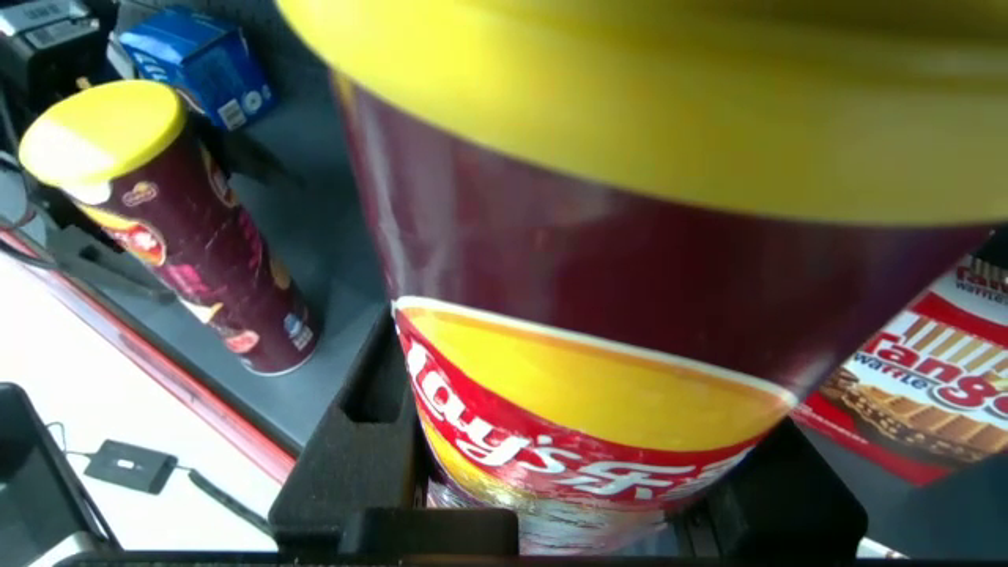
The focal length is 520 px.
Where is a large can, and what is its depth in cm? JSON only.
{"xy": [111, 147], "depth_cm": 18.3}
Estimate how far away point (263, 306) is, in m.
0.268
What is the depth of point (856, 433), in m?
0.238
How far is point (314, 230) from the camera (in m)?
0.380
